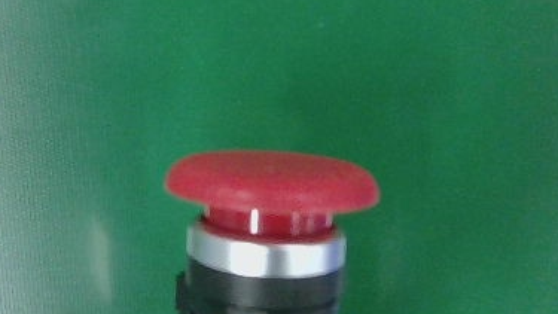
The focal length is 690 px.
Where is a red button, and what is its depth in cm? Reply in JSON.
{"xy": [256, 192], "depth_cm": 12.5}
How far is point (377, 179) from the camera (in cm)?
18.0
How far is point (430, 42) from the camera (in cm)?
17.4
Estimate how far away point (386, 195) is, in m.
0.180
